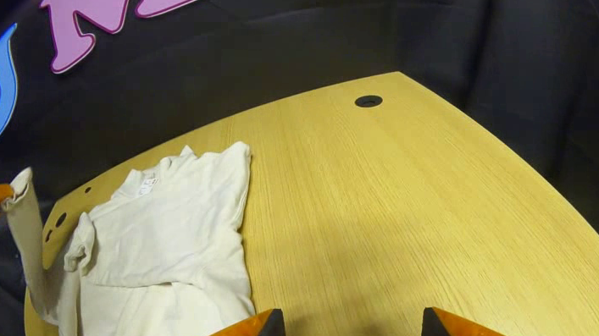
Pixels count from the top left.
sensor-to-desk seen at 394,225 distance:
26.5 cm
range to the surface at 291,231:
30.0 cm
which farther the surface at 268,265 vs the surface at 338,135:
the surface at 338,135
